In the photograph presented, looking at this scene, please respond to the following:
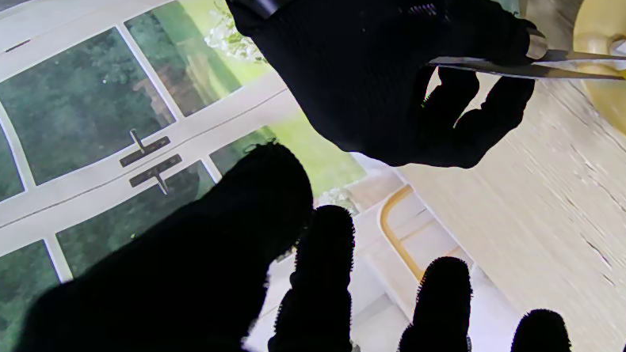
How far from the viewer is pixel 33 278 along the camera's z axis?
660mm

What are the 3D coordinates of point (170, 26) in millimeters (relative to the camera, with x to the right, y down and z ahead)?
(-246, -264, 795)

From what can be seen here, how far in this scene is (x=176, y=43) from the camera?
783 mm

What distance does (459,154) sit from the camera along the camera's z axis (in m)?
0.20

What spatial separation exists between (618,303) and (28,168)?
78.6 cm

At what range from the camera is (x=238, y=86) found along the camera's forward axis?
0.75 metres

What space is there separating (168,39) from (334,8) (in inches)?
27.35

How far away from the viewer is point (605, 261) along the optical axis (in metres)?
0.27

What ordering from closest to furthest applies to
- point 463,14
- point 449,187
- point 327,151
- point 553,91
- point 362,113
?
point 463,14, point 362,113, point 553,91, point 449,187, point 327,151

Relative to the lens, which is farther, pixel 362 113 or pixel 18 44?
pixel 18 44

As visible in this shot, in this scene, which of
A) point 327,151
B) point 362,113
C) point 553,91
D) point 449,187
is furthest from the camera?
point 327,151

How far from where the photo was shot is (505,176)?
12.38 inches

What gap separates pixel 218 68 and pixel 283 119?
0.492 feet

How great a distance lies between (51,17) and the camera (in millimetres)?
805

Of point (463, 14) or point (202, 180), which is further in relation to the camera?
point (202, 180)

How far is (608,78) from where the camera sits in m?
0.19

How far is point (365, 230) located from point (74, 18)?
628mm

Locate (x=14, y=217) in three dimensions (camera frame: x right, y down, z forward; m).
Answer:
(-0.433, 0.061, 0.693)

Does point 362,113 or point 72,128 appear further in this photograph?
point 72,128

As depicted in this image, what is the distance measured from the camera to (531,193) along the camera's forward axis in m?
0.30

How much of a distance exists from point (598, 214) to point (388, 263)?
1.249 ft

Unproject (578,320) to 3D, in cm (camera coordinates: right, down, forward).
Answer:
(21.5, 11.8, 32.7)

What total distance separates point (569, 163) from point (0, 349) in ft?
2.36
